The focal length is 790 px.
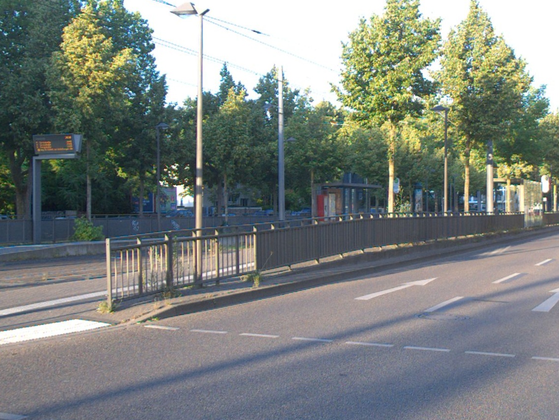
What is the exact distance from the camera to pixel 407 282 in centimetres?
1640

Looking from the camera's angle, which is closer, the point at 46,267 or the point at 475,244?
the point at 46,267

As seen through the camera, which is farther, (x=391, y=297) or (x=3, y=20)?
(x=3, y=20)

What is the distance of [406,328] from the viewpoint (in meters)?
10.2

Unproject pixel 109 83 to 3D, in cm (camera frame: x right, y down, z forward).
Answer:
(-605, -430, 2849)

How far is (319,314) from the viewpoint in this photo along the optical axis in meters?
11.5

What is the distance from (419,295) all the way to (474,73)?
65.2ft

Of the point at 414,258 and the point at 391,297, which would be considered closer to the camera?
the point at 391,297

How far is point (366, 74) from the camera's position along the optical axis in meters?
23.7

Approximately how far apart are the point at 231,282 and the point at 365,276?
4.40 m

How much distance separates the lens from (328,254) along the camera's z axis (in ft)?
58.4

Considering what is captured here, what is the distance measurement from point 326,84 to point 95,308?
14.1 m

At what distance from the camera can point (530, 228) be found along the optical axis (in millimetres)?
44514

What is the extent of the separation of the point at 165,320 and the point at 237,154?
2564 centimetres

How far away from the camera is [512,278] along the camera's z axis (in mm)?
17654

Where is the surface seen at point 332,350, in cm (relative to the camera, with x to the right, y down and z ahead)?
(58, 146, 866)

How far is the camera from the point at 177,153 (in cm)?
5260

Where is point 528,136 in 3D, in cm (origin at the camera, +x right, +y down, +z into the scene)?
(1280, -359, 4004)

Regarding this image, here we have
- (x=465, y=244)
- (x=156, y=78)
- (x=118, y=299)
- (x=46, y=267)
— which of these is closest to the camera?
(x=118, y=299)

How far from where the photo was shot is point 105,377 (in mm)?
7266

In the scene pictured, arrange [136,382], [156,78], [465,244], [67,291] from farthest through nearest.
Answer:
[156,78]
[465,244]
[67,291]
[136,382]

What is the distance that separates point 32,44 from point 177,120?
18.2 meters

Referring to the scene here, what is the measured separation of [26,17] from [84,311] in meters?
43.2
